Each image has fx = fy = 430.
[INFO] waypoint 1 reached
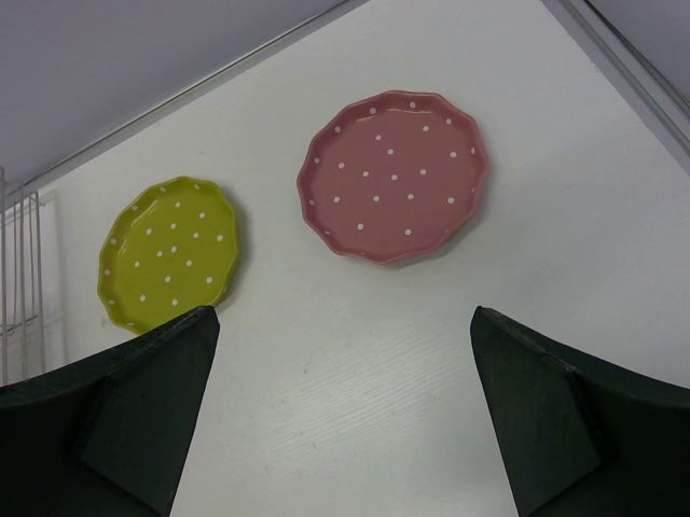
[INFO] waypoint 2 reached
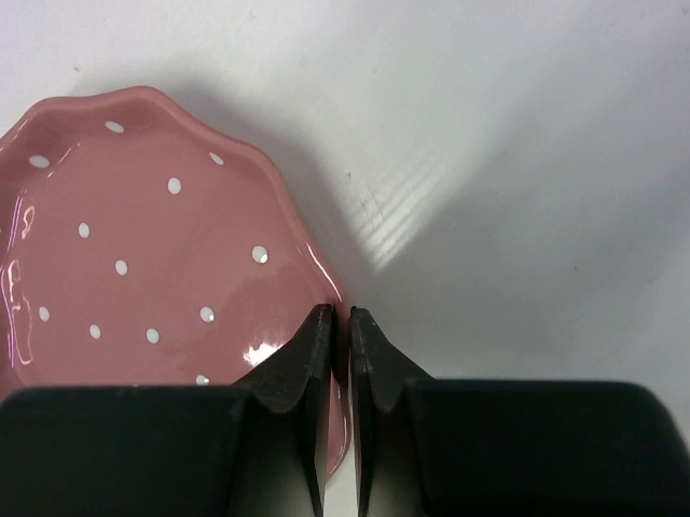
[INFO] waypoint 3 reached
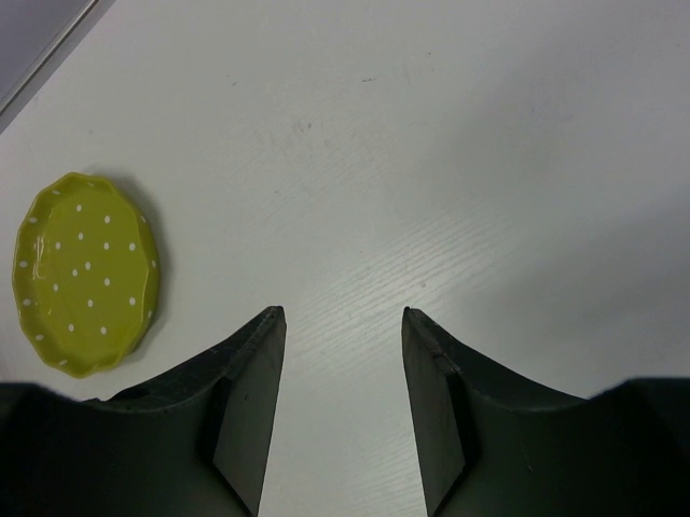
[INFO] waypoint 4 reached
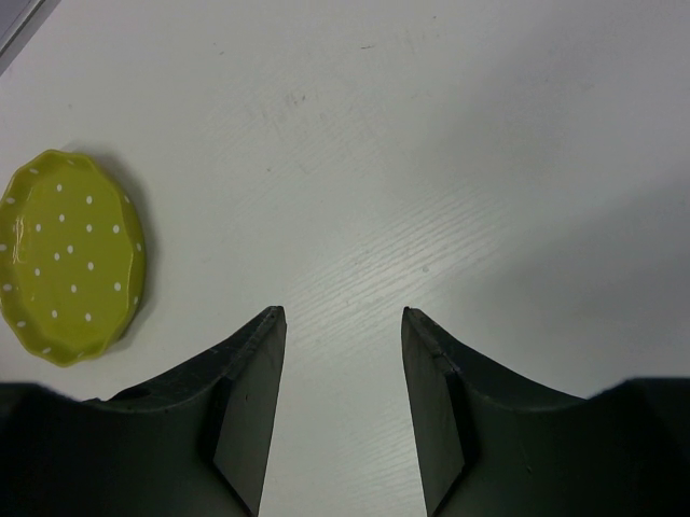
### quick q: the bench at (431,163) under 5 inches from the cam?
Nope.

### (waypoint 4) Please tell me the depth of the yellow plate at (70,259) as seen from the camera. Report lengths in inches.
About 15.4 inches.

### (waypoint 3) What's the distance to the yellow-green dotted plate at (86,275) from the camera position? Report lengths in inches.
Roughly 16.3 inches.

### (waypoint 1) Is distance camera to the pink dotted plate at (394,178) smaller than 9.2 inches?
Nope.

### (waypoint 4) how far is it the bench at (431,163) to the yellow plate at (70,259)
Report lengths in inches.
Looks like 13.3 inches.

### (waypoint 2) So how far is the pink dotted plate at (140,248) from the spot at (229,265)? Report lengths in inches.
Roughly 1.6 inches in a straight line.

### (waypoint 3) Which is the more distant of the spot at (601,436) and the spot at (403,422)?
The spot at (403,422) is the farther one.

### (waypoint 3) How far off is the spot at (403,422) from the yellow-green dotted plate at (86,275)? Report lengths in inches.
I'd say 13.1 inches.

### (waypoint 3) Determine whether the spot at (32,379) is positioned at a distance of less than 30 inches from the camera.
Yep.

